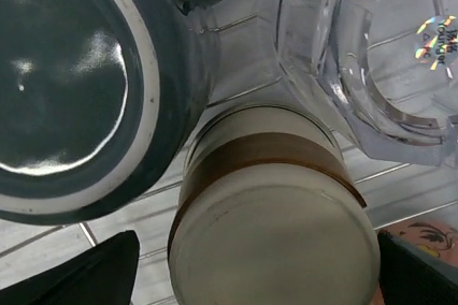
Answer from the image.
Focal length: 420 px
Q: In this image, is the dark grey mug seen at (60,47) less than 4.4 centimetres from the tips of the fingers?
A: no
